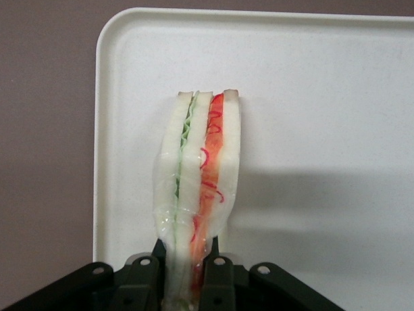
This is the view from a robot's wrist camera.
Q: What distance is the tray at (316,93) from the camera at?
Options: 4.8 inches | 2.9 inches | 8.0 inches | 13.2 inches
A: 8.0 inches
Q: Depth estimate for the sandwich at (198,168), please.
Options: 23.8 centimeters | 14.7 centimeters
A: 14.7 centimeters
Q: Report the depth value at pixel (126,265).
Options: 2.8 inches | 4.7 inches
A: 4.7 inches
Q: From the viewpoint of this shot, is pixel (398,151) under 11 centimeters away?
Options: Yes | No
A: No
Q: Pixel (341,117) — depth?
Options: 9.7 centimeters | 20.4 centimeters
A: 20.4 centimeters
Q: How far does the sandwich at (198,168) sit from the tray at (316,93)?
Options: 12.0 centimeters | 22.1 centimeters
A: 12.0 centimeters
